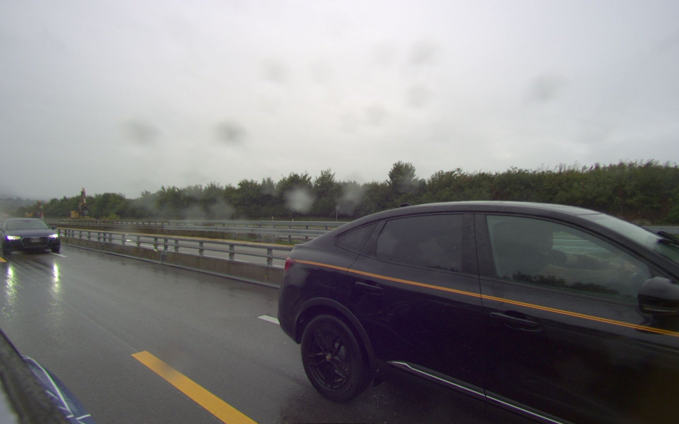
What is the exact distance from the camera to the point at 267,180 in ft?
204

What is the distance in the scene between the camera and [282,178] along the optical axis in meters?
58.3

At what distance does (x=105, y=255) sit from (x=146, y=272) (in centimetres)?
399

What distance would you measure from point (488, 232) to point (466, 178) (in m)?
40.2

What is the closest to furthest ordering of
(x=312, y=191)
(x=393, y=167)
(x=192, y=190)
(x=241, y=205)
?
(x=393, y=167), (x=312, y=191), (x=241, y=205), (x=192, y=190)

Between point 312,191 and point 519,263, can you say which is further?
point 312,191

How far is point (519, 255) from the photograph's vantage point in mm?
2916

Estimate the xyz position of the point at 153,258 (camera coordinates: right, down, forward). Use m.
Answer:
(-5.83, 1.49, 11.40)

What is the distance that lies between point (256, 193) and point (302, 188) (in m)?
10.8

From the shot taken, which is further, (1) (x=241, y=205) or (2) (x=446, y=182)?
(1) (x=241, y=205)

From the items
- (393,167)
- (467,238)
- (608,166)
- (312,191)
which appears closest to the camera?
(467,238)

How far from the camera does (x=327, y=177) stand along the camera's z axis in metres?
53.6

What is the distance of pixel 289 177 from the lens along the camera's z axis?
193 feet

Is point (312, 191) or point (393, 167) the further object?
point (312, 191)

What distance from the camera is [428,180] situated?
42.4 meters

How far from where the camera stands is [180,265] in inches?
394

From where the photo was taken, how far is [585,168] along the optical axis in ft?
124

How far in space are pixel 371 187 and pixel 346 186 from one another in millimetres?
5048

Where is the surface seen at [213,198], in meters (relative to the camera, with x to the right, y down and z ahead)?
(-24.26, -2.53, 70.92)

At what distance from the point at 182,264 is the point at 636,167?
121 ft

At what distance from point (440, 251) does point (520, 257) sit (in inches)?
25.8

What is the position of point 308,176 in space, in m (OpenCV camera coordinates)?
(-4.26, -5.54, 58.31)

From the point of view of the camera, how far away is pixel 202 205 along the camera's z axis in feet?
250
